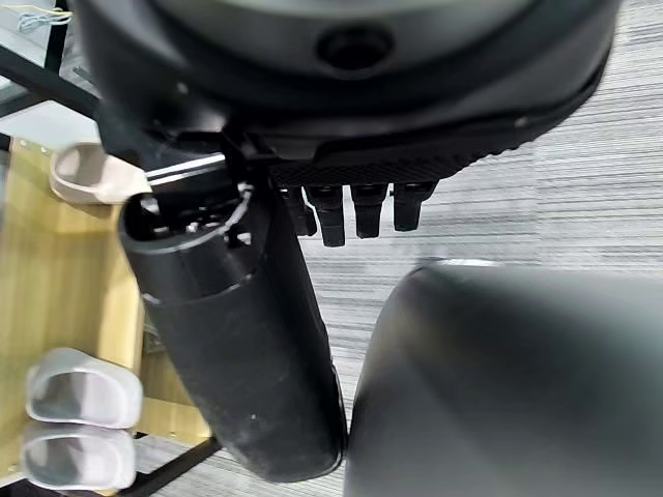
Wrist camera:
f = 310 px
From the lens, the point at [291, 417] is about 3.2 in away.
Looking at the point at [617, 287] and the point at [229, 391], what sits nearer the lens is the point at [229, 391].
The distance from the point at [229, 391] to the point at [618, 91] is 29.7 in.
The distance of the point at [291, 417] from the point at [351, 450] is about 1.1 in.
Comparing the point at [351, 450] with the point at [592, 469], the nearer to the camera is the point at [592, 469].
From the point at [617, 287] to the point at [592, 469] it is 3.6 in.
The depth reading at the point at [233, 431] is 3.1 in.
